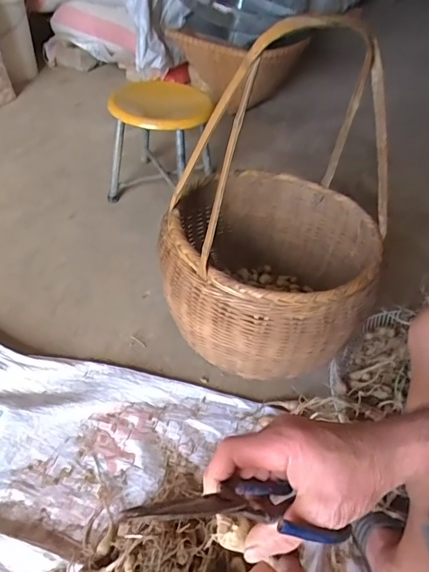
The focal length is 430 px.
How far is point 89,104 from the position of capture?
1.814m

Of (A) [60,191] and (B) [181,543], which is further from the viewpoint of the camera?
(A) [60,191]

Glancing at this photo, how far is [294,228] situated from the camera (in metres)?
0.991

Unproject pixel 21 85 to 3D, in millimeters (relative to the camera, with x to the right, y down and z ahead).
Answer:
(-841, -872, 1894)

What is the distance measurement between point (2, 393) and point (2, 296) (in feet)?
0.892

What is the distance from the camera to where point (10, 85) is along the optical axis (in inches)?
70.38

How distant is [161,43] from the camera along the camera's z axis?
1.747 metres

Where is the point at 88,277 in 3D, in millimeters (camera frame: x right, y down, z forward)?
(-294, -20, 1017)

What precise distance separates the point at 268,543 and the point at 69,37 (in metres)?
2.269

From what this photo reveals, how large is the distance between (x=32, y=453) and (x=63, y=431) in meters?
0.060

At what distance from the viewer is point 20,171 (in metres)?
1.393

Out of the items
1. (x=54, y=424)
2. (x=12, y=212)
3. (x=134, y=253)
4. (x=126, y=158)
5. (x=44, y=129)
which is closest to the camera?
(x=54, y=424)

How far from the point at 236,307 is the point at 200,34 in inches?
54.01

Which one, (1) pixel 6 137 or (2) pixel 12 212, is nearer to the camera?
(2) pixel 12 212

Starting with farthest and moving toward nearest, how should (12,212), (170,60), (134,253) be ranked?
1. (170,60)
2. (12,212)
3. (134,253)

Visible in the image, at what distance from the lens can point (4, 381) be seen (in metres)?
0.833

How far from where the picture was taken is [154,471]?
0.738 m

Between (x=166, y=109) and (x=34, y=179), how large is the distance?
0.495 meters

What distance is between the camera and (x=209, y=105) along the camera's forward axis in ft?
3.979

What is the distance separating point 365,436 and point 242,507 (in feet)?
0.333

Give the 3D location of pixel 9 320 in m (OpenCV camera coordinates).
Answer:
(-0.453, 0.077, 0.960)

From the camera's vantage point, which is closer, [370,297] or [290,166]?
[370,297]

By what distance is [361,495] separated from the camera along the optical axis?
294mm
